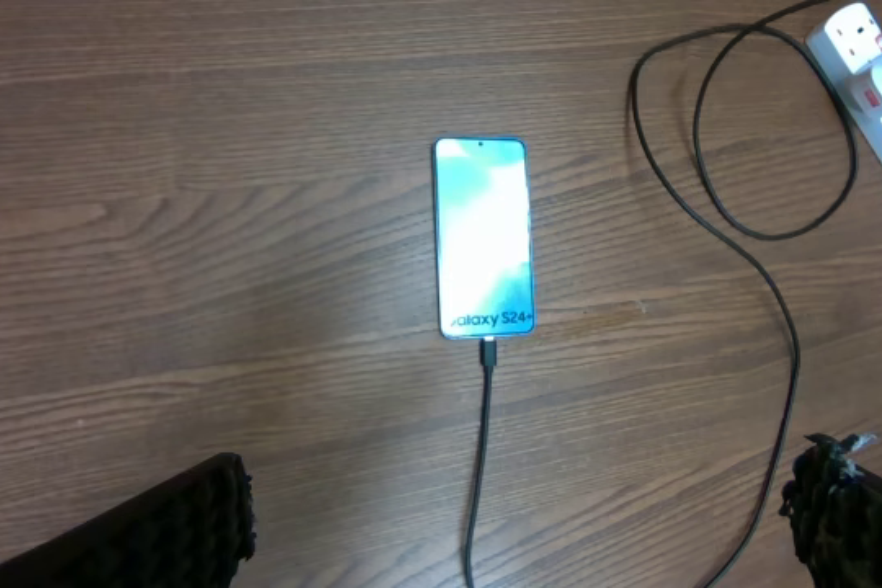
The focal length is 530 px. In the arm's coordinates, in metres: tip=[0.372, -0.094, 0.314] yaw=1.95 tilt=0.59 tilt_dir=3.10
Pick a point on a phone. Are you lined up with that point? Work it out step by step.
Phone: at (484, 247)
Spot straight below the gripper: (392, 367)
Offset right in the picture ~ 0.068 m
Offset up in the picture ~ 0.095 m
Picture right, in the arm's axes = (cos(yaw), sin(yaw)) = (cos(1.95), sin(1.95)) = (-0.370, 0.929)
Picture up, in the arm's axes = (-sin(yaw), cos(yaw)) = (-0.929, -0.370)
Move = offset right * picture right + offset up * picture up = 0.068 * (-0.370, 0.929) + 0.095 * (-0.929, -0.370) = (-0.113, 0.028) m
New position = tip + move = (0.372, -0.094) + (-0.113, 0.028) = (0.259, -0.066) m
Length of the move = sqrt((-0.113)**2 + 0.028**2) = 0.116 m
Lined up (within 0.02 m)? 0.116 >= 0.02, so no
